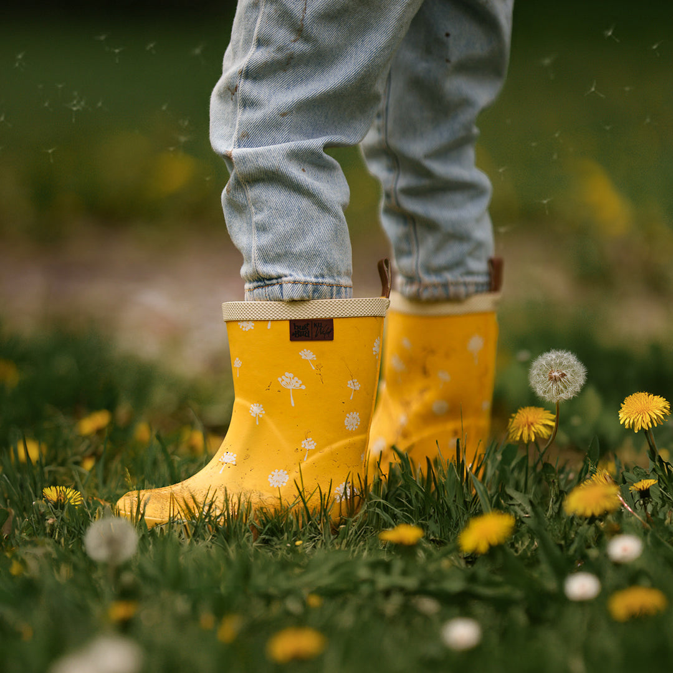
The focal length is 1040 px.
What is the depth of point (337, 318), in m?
0.82
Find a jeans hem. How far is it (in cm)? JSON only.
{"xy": [296, 291], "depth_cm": 79.8}
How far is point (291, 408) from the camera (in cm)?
82.9
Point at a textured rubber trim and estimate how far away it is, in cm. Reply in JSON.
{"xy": [304, 309], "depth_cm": 81.0}
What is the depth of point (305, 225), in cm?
79.6
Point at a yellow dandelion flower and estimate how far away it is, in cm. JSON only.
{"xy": [295, 645], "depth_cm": 56.4}
